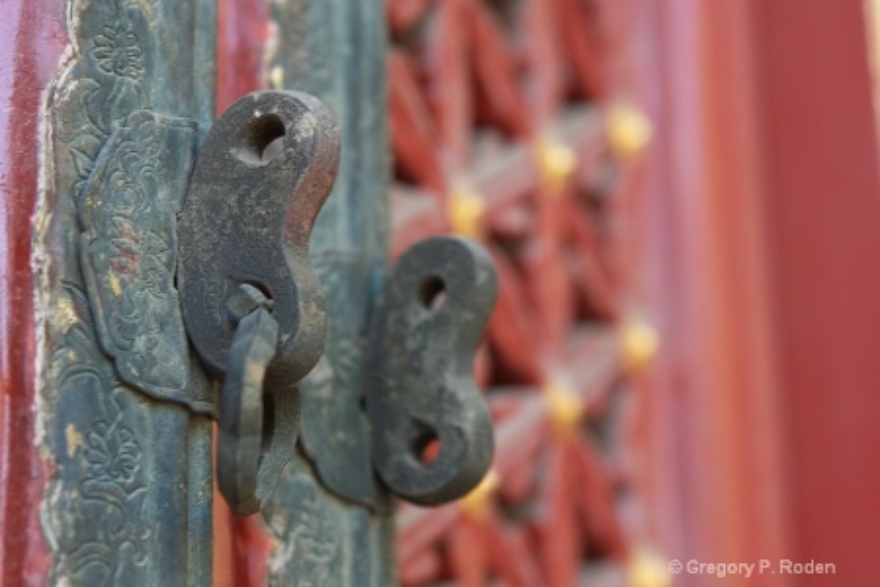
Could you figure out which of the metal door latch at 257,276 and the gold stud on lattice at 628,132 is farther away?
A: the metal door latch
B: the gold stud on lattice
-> B
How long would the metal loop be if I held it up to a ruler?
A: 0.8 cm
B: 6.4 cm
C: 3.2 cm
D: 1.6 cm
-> B
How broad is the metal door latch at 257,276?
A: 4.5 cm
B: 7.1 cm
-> A
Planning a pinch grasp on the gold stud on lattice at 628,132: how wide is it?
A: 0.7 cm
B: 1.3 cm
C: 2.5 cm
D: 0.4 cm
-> C
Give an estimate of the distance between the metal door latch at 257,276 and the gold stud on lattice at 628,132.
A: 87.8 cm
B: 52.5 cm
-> B
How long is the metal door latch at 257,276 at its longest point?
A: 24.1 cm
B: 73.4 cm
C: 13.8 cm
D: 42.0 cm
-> C
